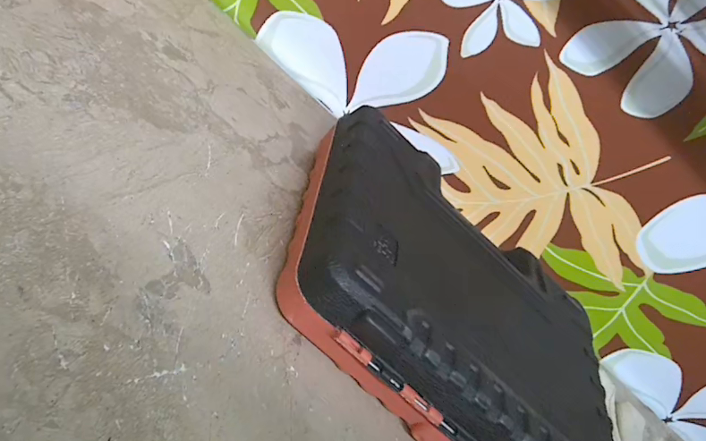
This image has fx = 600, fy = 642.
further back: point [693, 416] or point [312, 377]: point [693, 416]
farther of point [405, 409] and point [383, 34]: point [383, 34]
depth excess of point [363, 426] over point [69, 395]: 13.0 cm
